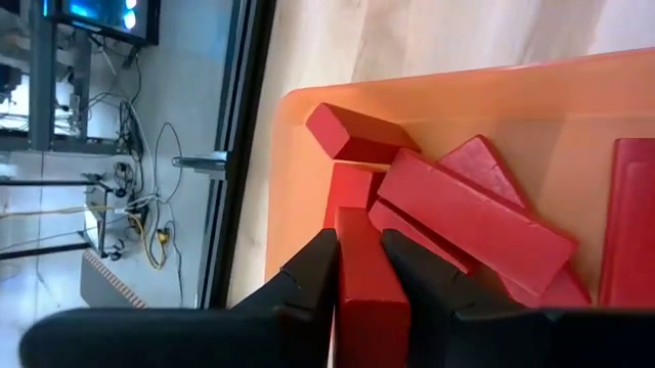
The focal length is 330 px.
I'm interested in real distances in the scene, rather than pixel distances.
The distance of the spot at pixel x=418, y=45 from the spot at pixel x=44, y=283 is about 15.1 feet.
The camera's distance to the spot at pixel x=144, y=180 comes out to 8.6 feet.
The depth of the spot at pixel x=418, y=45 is 0.7 feet.
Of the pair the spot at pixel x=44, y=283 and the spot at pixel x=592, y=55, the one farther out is the spot at pixel x=44, y=283.
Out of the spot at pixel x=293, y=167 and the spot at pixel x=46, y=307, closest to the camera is the spot at pixel x=293, y=167.
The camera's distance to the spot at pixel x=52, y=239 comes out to 10.2 feet.
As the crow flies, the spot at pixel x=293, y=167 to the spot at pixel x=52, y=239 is 12.8 feet.
